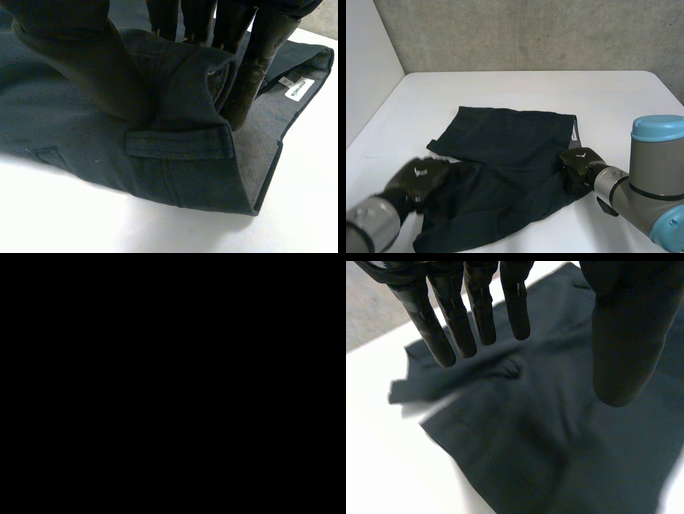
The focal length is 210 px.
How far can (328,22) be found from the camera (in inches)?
21.28

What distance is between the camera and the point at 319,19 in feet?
1.802

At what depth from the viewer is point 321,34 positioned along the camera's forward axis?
55.9cm

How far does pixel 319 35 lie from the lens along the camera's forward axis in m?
0.554
